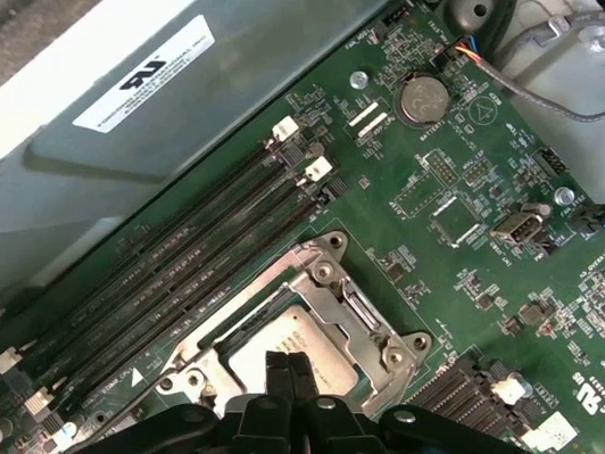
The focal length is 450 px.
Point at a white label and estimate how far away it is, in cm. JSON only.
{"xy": [193, 39], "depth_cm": 8.5}
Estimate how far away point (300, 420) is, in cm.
11.1
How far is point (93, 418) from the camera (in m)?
0.191
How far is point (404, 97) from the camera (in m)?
0.187
